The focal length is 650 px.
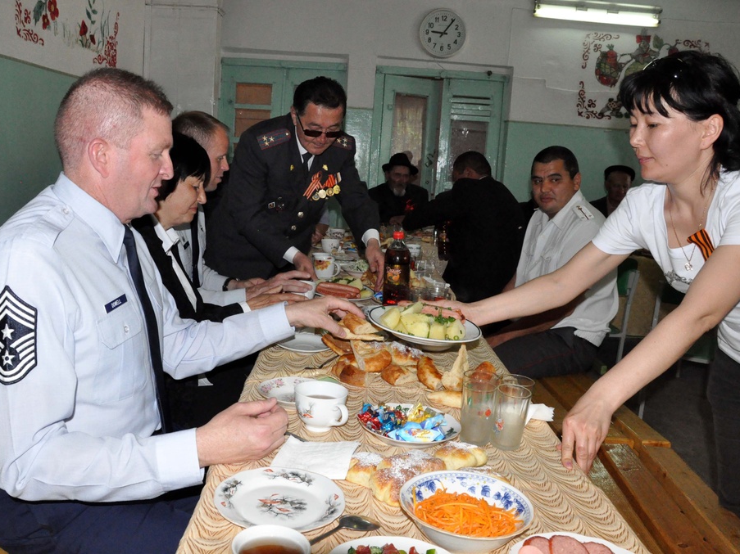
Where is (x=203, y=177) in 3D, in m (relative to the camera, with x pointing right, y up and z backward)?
(-0.68, 0.41, -2.63)

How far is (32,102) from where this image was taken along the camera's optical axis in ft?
15.7

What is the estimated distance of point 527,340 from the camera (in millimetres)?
3339

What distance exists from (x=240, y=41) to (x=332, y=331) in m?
7.03

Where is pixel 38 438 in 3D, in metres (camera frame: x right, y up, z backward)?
(-0.64, -0.31, -1.24)

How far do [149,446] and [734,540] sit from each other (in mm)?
1884

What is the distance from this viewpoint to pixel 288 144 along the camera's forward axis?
3.97 meters

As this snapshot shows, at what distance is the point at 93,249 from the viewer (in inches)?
59.7

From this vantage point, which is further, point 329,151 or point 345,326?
point 329,151

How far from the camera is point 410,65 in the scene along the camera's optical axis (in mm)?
8325

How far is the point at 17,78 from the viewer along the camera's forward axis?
4.54 meters

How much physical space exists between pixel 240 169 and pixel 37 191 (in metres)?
2.14

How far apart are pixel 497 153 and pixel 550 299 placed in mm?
6719

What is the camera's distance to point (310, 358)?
206 cm

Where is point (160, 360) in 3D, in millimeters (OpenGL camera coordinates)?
(-554, -221, -1699)

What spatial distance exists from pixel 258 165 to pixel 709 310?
2.92 meters

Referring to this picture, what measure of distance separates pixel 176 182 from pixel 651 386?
411 centimetres

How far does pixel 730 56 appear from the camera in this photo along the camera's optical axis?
827 cm

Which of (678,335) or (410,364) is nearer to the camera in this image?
(678,335)

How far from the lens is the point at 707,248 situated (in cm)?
186

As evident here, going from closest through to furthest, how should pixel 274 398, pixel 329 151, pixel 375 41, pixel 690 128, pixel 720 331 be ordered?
pixel 274 398 → pixel 690 128 → pixel 720 331 → pixel 329 151 → pixel 375 41

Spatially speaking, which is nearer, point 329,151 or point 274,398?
point 274,398

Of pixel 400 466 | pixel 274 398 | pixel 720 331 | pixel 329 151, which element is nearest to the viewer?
pixel 400 466
